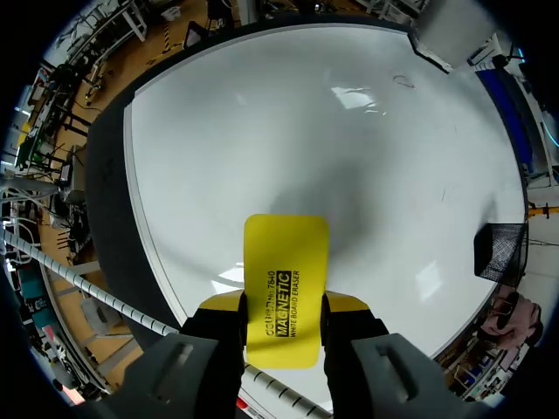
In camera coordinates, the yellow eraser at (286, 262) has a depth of 9.6 cm.
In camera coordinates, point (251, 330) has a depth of 9.6 cm.
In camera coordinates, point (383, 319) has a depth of 16.0 cm.
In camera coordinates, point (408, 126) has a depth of 16.6 cm.
